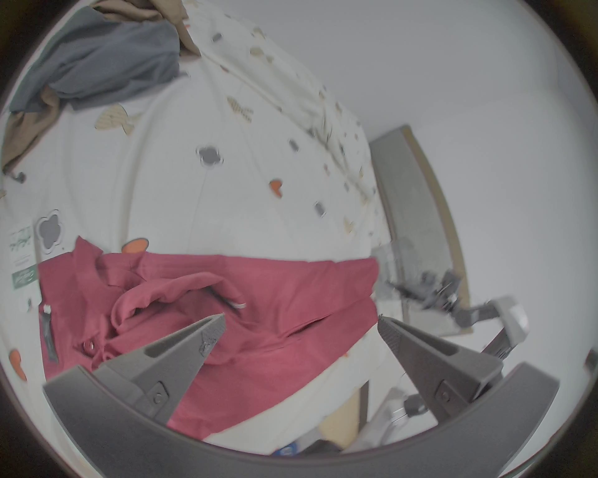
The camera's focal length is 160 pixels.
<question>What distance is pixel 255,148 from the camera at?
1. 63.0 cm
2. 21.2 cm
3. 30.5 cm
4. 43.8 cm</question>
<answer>3</answer>
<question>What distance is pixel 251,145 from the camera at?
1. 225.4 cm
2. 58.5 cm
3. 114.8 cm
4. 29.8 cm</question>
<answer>4</answer>
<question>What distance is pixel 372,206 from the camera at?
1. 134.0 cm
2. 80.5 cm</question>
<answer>2</answer>
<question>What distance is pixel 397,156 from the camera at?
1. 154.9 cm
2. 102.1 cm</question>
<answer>2</answer>
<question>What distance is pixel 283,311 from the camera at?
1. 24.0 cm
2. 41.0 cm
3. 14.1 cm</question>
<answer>1</answer>
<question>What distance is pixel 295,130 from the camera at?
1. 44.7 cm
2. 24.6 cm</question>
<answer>1</answer>
